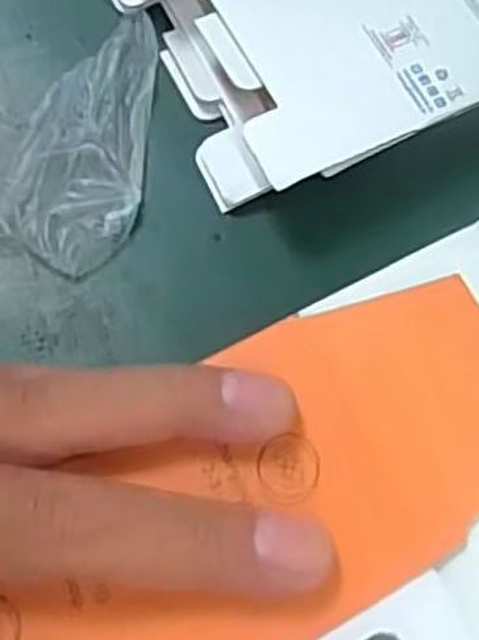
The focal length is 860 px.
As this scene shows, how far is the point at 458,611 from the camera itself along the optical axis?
180 mm

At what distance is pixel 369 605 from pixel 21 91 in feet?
0.535

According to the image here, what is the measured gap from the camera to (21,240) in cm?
23.0

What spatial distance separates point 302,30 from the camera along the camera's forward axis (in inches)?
9.09

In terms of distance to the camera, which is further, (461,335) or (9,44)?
(9,44)

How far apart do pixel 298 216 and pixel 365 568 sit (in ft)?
0.309

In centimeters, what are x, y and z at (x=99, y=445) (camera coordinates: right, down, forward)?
(-2.8, 2.4, 18.4)

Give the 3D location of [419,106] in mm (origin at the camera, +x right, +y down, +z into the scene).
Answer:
(49, -58, 225)

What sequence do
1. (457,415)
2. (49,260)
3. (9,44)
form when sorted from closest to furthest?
1. (457,415)
2. (49,260)
3. (9,44)

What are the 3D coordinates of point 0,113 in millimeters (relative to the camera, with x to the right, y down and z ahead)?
(-68, -59, 245)

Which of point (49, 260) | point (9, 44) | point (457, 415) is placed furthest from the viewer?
point (9, 44)

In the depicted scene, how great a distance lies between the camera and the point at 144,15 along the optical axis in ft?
0.837

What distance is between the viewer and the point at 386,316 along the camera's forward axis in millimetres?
198

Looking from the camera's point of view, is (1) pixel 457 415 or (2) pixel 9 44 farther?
(2) pixel 9 44

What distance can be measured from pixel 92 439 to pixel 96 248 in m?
0.065

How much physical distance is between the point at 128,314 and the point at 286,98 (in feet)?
0.229

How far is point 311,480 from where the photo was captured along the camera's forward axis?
0.617ft

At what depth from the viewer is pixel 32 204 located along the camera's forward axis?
0.231 meters

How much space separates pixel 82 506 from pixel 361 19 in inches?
5.84

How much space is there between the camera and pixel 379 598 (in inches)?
7.10

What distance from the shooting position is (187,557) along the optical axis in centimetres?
17.1

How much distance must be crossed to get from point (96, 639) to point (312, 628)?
0.041 metres

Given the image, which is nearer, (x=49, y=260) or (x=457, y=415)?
(x=457, y=415)
